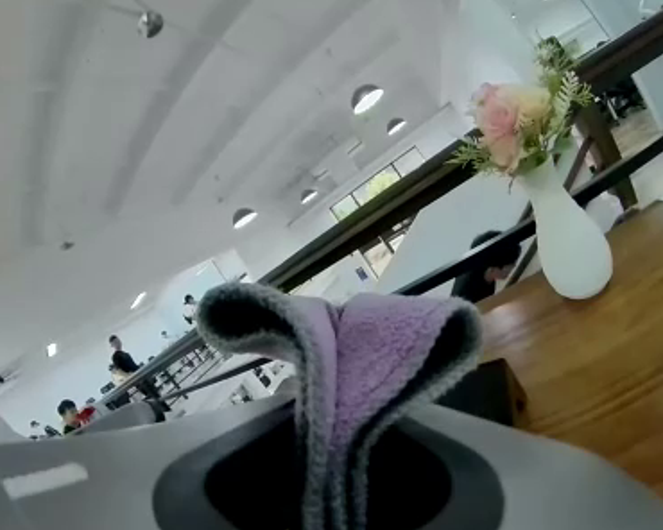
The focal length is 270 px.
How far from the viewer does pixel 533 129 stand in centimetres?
26.3

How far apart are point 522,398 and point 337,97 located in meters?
5.38

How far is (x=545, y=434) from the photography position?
227mm

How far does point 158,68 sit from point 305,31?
6.757ft

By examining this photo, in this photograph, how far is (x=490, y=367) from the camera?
24.7 cm

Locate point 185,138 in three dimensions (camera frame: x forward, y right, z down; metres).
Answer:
(4.030, -2.459, -2.119)

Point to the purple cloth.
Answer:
(368, 346)

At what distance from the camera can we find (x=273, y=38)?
3.07m

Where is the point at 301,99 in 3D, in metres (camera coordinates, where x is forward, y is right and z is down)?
(4.368, -0.532, -2.935)

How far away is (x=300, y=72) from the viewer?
150.14 inches

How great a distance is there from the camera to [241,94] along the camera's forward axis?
376.7 centimetres

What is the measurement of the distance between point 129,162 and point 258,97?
7.868 ft

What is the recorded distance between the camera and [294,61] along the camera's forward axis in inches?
141.47

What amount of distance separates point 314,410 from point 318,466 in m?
0.02

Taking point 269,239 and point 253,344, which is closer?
point 253,344

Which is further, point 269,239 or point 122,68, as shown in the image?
point 269,239

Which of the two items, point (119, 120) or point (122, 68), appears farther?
point (119, 120)

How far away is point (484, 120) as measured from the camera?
0.965 ft
